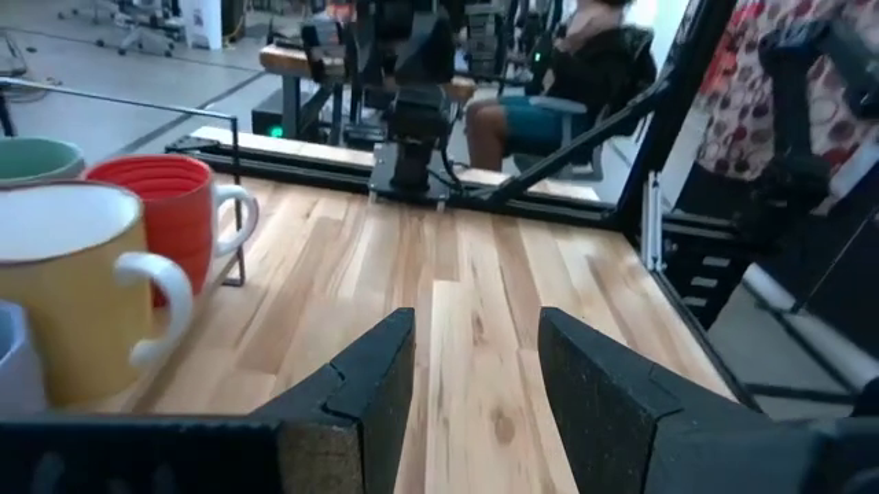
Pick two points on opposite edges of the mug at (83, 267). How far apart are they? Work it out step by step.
Real span ≈ 13.7 cm
Edge pixels: (43, 184), (136, 377)
Span in pixels = √((136 − 43)² + (377 − 184)²) = 214 px
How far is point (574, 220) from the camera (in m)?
0.74
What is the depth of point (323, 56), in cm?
41.5
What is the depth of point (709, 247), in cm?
75.3
